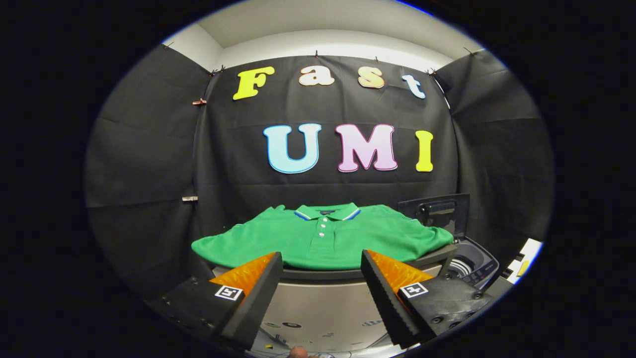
How far is it from the point at <295, 281> over to the worktop seen at <348, 274>? Report lengths in cm. Round it. -> 6 centimetres.
How far does the point at <295, 281> lie from the point of view of this shot? Report lengths in cm. Round it. -> 16 centimetres.
The worktop seen at <348, 274> is how far from the camera? Report lengths in cm. Round it. -> 15 centimetres.
how far away is the point at <328, 179> from the point at <299, 177>
Report lengths in cm. Round it. -> 16 centimetres.
